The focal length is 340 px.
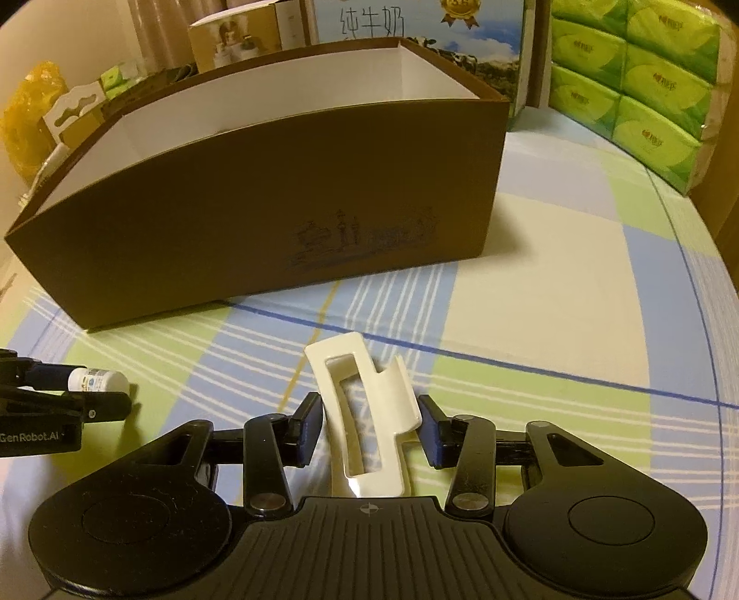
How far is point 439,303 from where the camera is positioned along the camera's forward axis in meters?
0.216

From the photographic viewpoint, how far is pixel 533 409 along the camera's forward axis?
0.556 feet

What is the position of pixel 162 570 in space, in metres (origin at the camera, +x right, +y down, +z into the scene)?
(-0.031, 0.038, 0.034)

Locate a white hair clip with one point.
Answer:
[365, 406]

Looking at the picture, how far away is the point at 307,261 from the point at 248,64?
262mm

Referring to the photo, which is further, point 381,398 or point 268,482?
point 381,398

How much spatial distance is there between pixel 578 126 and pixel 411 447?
501 mm

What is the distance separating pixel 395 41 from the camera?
11.15 inches

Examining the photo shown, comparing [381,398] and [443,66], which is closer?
[381,398]

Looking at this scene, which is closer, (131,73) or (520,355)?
(520,355)

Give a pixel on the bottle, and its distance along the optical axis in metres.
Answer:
[99, 381], 0.163 metres

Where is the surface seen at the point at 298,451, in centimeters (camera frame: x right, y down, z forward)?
(-2.1, 4.0, 9.8)

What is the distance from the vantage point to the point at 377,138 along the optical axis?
15.3cm

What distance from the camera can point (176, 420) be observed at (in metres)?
0.182

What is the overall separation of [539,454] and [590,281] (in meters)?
0.199

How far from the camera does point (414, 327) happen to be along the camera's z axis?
208mm

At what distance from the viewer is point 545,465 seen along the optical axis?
0.066 m

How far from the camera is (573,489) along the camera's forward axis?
5.5cm

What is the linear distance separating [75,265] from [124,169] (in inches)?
3.63

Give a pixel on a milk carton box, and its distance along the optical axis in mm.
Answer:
[415,27], 298 mm
